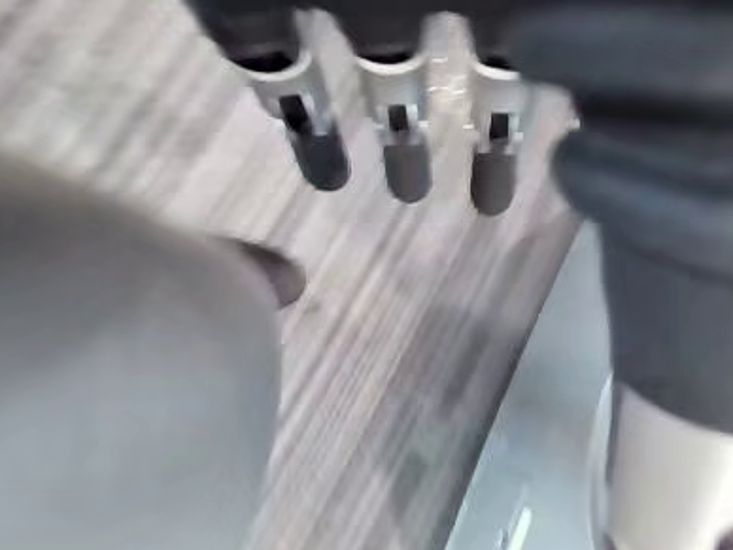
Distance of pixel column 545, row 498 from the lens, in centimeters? Approx. 46.6 centimeters.
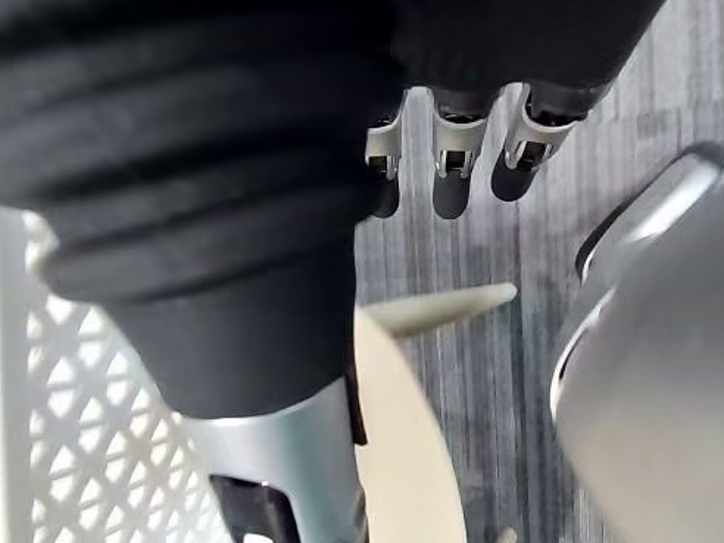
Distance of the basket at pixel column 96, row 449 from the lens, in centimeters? Approx. 13.0 centimeters.
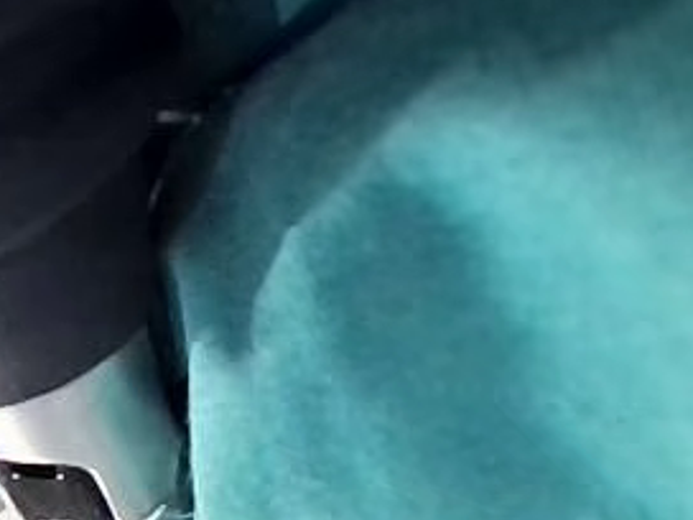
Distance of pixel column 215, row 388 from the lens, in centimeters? Approx. 7.5 centimeters.
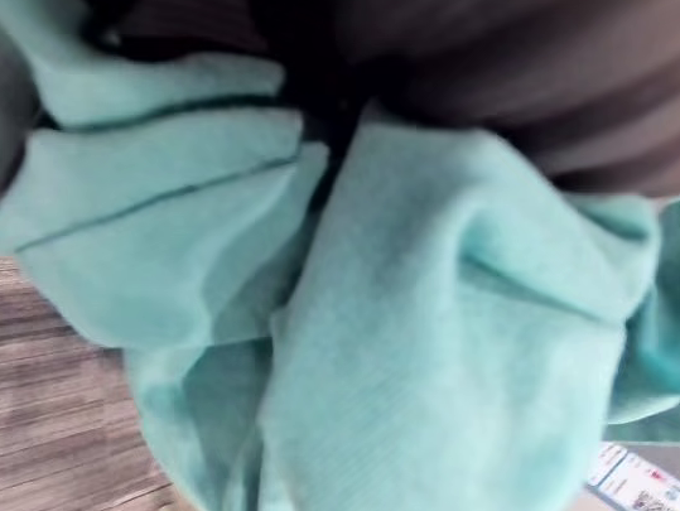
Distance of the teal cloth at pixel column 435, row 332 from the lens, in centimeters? Approx. 5.6 centimeters.
